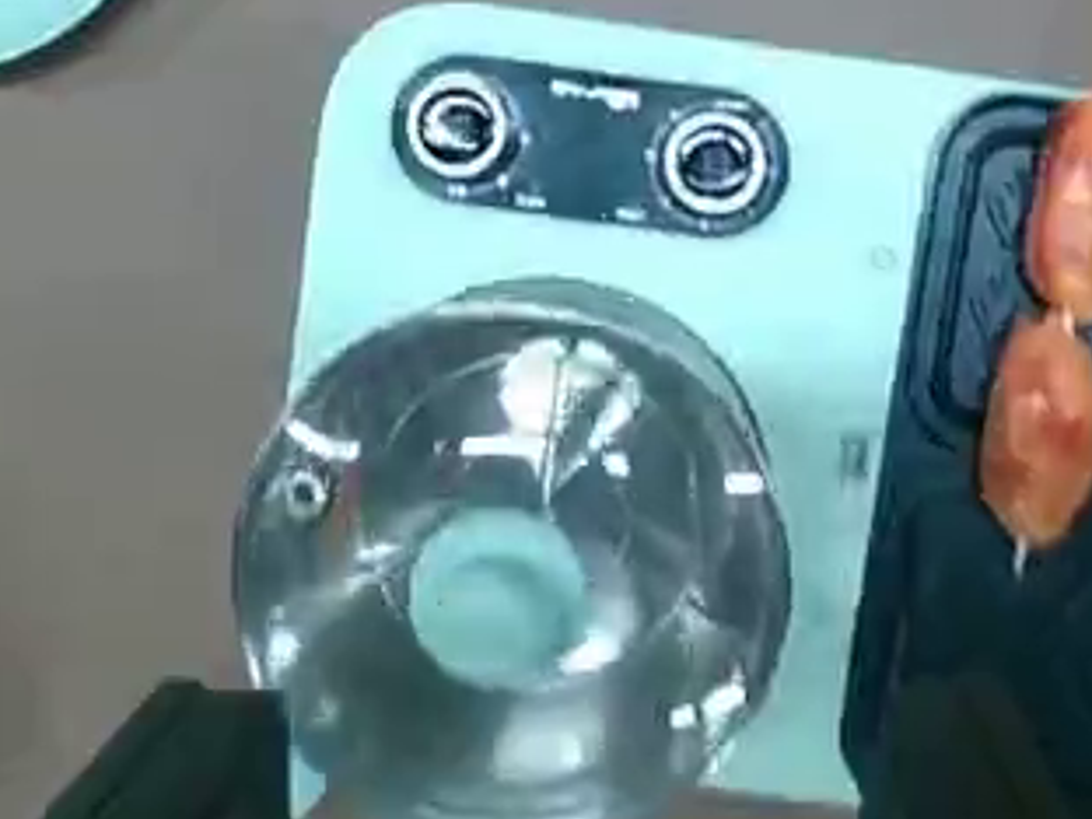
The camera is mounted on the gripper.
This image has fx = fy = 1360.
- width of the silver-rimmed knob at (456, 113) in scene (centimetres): 4
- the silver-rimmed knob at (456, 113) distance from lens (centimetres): 45
